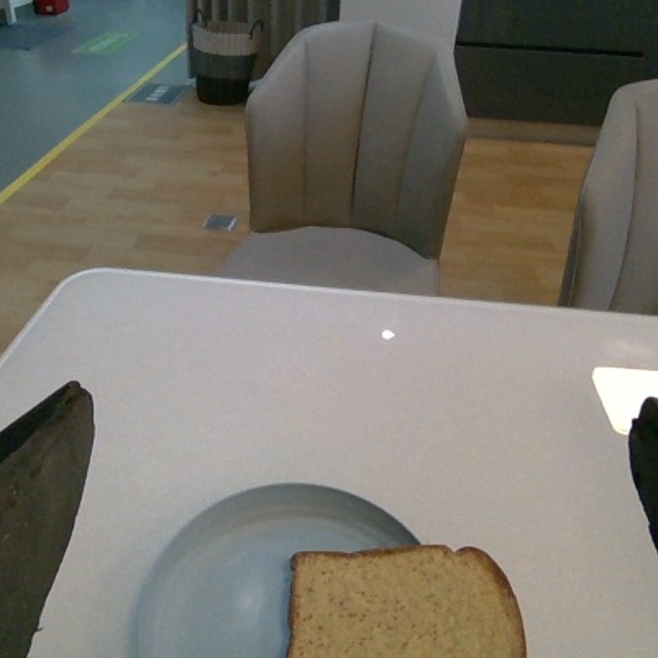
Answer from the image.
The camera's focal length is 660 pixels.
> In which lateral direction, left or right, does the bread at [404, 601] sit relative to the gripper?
Right
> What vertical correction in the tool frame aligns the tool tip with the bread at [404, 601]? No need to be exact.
Down: 12 inches
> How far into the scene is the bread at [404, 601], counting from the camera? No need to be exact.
16 inches
